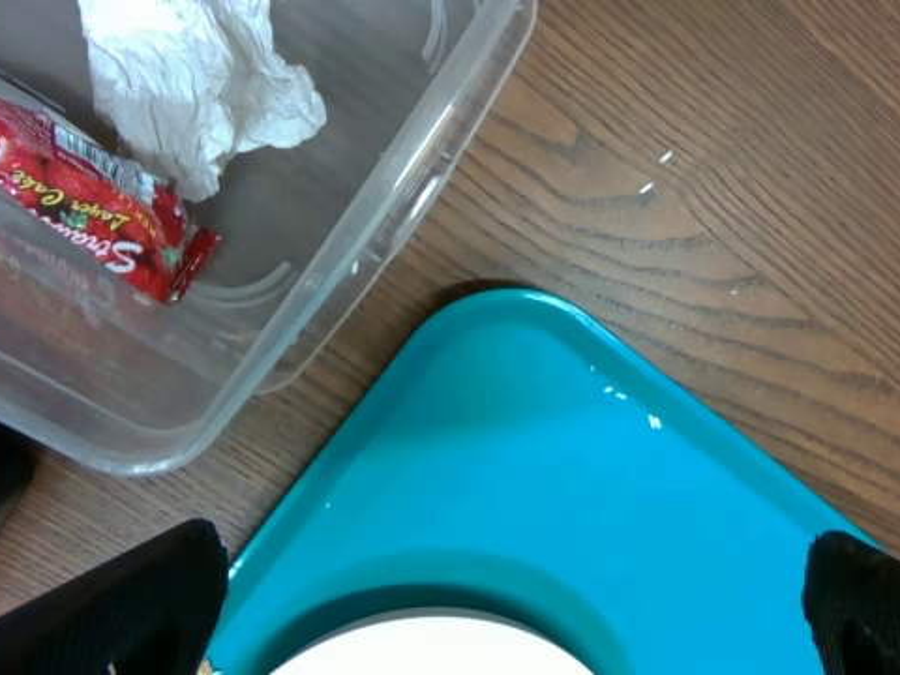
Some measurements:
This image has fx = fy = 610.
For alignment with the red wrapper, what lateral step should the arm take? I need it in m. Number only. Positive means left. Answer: +0.135
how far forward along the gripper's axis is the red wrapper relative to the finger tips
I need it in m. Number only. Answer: 0.121
